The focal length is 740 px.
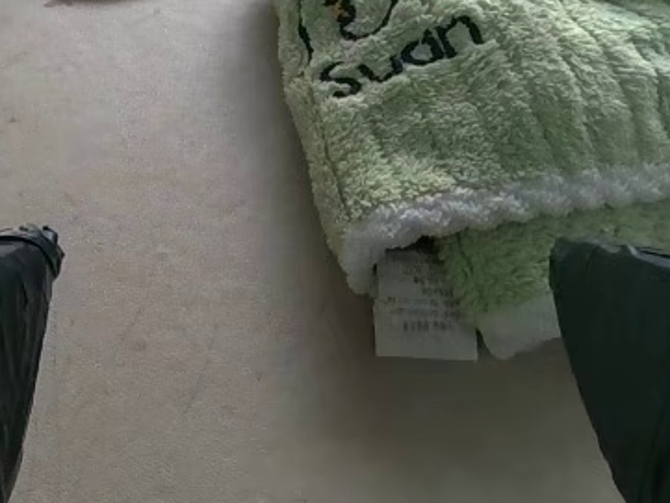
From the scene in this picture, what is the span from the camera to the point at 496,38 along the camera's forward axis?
17.4cm

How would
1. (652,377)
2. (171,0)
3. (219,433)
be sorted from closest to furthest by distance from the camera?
(652,377) < (219,433) < (171,0)

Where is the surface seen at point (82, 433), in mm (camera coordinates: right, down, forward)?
(-47, 34, 136)

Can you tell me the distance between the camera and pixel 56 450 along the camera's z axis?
0.133 metres

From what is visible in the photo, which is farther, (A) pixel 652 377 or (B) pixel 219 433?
(B) pixel 219 433

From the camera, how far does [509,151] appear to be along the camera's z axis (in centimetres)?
16.4

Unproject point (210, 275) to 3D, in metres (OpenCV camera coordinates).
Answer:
(-0.028, 0.005, 0.162)

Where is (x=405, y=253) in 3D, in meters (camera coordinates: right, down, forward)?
(0.015, 0.000, 0.169)

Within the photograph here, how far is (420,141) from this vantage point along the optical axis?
0.169 m

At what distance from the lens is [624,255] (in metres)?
0.092

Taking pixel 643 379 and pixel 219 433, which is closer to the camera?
pixel 643 379

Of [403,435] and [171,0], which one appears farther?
[171,0]

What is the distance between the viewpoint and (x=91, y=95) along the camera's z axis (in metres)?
0.186

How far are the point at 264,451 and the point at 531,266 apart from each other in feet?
0.220

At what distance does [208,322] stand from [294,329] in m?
0.018

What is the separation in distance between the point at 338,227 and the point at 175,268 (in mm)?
38

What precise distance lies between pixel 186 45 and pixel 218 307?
8.7cm

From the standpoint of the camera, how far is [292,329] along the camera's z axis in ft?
0.518

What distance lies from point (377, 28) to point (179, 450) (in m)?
0.113

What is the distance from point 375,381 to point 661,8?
0.125 metres

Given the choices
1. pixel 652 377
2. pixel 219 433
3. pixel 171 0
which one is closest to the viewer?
pixel 652 377

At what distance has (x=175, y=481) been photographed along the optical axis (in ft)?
0.444

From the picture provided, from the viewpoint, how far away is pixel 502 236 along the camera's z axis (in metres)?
0.163
